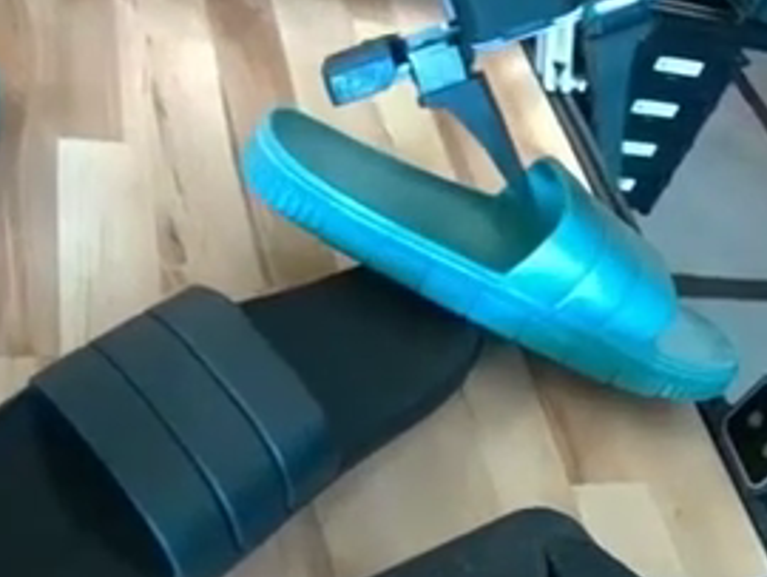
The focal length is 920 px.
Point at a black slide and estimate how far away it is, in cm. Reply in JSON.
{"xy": [115, 484], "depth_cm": 32.0}
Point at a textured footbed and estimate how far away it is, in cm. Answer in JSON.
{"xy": [52, 569], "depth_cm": 29.8}
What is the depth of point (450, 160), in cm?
55.4
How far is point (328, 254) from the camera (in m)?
0.471
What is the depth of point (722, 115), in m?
2.505
